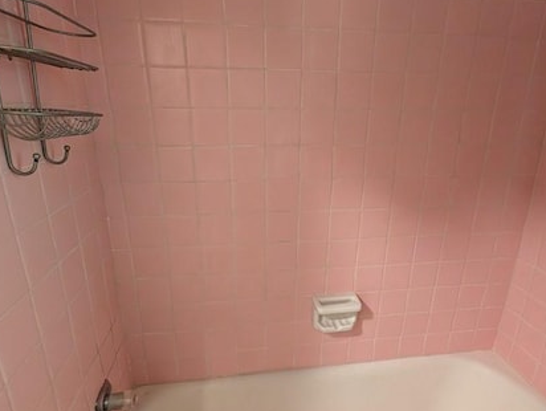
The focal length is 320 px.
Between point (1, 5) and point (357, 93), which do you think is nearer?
point (1, 5)

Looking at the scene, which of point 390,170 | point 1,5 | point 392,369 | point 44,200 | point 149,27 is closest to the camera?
point 1,5

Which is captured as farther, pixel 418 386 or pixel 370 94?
pixel 418 386

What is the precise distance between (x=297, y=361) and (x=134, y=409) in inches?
21.7

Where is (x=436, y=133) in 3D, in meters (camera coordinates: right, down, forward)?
(0.51, -0.22, 0.96)

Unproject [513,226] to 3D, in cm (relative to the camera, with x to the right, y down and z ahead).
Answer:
(84, 7, 108)

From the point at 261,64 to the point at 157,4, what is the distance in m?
0.29

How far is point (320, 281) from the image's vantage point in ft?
3.48

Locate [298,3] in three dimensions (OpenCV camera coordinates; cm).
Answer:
(7, -52, 81)

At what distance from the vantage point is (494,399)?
1101 mm

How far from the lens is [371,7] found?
2.74 ft

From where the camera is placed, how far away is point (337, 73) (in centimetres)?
88

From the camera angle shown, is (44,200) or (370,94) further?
(370,94)

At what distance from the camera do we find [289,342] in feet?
3.66

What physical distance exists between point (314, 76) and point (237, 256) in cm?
58

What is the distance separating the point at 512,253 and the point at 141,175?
50.2 inches

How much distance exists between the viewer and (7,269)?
50cm

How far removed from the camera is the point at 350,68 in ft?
2.88

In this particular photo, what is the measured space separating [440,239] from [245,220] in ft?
2.20

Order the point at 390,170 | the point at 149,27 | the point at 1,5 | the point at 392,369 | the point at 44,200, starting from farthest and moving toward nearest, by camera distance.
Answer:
the point at 392,369 > the point at 390,170 > the point at 149,27 > the point at 44,200 > the point at 1,5

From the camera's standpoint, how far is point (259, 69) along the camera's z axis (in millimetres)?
847

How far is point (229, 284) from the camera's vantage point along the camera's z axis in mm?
1027

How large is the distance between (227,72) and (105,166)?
0.42 meters
